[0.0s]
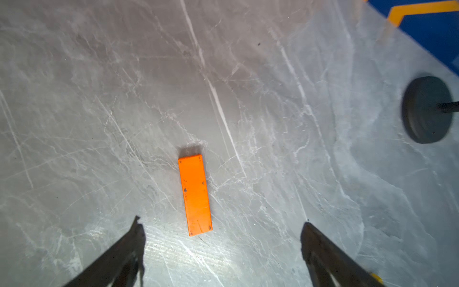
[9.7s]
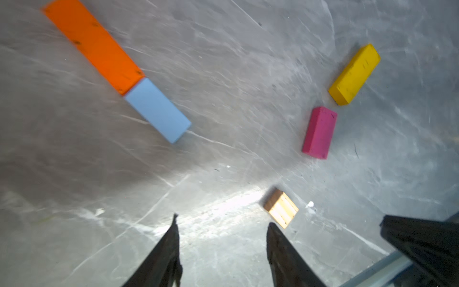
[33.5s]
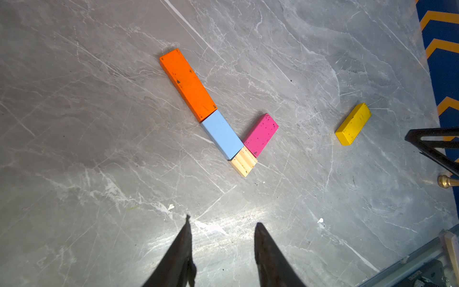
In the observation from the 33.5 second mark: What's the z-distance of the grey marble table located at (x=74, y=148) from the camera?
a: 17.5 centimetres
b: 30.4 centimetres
a
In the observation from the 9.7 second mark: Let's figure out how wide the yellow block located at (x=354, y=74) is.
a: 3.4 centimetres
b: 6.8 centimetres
a
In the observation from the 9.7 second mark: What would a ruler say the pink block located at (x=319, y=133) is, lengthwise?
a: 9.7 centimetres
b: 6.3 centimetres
b
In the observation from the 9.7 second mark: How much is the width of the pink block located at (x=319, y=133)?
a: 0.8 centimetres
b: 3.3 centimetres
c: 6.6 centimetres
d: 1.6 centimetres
b
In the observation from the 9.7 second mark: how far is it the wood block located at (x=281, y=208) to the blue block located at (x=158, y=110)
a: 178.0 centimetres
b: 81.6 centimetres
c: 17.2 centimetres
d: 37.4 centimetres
c
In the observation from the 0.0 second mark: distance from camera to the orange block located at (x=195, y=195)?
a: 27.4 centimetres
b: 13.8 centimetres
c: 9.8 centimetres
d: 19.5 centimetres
d
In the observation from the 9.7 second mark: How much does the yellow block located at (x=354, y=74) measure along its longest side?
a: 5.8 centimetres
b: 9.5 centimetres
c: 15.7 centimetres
b
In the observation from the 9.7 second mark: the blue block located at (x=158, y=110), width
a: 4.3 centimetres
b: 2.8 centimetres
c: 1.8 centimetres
b
